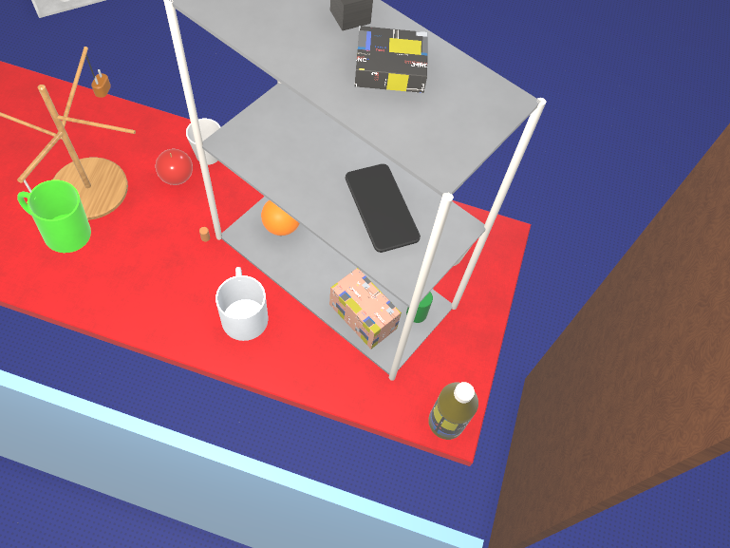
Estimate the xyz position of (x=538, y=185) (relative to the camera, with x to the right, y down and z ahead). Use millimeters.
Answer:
(623, -317, 2454)

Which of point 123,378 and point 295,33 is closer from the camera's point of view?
point 295,33

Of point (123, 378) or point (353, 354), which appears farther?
point (123, 378)

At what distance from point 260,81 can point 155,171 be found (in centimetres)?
128.1

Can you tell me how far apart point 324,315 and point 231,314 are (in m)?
0.17

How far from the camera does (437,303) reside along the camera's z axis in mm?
1319

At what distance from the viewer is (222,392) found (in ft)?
6.57

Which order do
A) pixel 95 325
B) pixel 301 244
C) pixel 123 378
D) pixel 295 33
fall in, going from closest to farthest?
pixel 295 33
pixel 95 325
pixel 301 244
pixel 123 378

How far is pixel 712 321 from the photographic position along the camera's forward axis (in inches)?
35.86

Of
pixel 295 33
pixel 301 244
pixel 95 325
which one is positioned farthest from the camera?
pixel 301 244

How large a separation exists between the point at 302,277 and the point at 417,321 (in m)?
0.24

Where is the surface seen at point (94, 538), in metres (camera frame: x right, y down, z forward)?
(-0.707, 0.692, 1.789)

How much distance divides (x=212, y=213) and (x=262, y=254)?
130 millimetres

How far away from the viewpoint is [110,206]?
1.36 meters

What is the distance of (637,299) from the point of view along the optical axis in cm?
125.5

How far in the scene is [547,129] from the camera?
8.481 ft

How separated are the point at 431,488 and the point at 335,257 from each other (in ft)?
2.89

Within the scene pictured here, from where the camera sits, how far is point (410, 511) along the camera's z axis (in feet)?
6.17

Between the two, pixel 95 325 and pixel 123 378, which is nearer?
pixel 95 325

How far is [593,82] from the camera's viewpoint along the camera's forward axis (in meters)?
2.72

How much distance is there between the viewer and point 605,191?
8.083ft

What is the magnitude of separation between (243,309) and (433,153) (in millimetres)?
627

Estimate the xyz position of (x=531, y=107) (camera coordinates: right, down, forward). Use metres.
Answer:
(0.200, -0.200, 0.822)
